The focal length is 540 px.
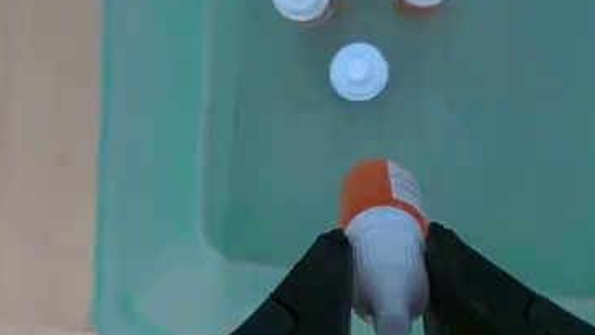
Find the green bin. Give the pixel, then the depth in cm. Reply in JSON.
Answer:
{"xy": [152, 98], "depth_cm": 20.6}

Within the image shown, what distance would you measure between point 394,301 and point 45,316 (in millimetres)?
193

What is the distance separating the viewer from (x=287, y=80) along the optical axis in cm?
20.1

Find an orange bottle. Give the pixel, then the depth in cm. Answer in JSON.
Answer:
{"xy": [381, 233], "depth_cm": 10.1}

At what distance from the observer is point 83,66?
0.679ft

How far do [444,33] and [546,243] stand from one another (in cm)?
9.0

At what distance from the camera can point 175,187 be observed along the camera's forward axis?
0.699 feet

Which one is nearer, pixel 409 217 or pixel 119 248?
pixel 409 217

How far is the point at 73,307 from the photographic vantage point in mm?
232

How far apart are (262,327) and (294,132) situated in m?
0.141

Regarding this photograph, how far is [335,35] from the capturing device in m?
0.196

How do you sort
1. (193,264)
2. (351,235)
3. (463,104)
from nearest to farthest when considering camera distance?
(351,235) < (463,104) < (193,264)

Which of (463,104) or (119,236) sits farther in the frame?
(119,236)

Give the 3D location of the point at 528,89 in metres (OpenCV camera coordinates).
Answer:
(0.085, -0.029, 0.191)

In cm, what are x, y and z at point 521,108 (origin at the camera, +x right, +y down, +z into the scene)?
(8.3, -2.2, 19.3)

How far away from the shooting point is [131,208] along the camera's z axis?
0.217m

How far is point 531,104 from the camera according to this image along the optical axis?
0.192 m

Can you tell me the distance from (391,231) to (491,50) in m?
0.117

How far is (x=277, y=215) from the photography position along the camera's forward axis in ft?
0.696
